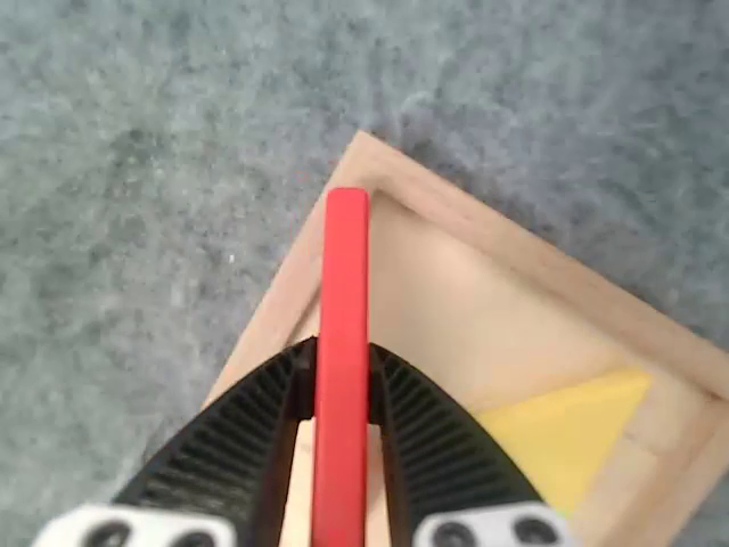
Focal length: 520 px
- Report the depth value at the spot at pixel (x=304, y=39).
- 12.5 cm
- In the actual world, the spot at pixel (x=202, y=466) is how far from the spot at pixel (x=278, y=210)?
- 6.5 cm
- I'd like the distance from the camera to the spot at pixel (x=251, y=125).
- 12.8 cm
- How far from the camera would you say the spot at pixel (x=278, y=210) is?
- 13.0 cm
- in the picture how much farther away the spot at pixel (x=137, y=385) is than the spot at pixel (x=202, y=466)
- 5.2 cm
- how far apart the spot at pixel (x=251, y=125) and the spot at pixel (x=198, y=178)
- 1.9 cm
- What's the straight distance from the spot at pixel (x=304, y=39) over to the spot at pixel (x=605, y=105)?
- 7.4 cm
- camera to the spot at pixel (x=198, y=178) distance pls
- 13.0 cm
